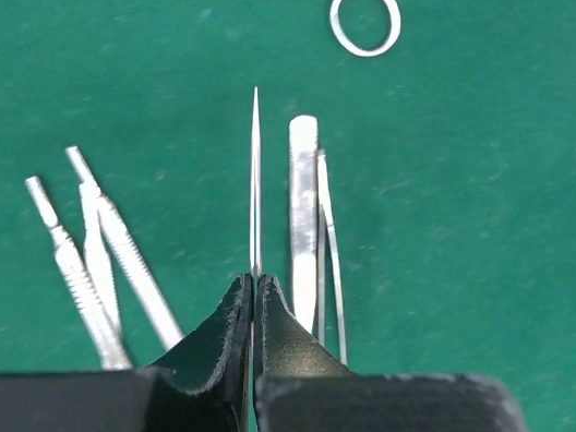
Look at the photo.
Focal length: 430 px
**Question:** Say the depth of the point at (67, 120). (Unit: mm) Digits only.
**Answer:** 166

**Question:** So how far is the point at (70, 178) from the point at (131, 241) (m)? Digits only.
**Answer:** 0.037

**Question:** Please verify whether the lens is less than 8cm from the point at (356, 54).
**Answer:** No.

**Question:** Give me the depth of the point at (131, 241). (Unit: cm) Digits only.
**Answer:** 18.7

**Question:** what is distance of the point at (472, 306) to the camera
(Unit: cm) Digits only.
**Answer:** 20.6

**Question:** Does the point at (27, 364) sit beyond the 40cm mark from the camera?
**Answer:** No.

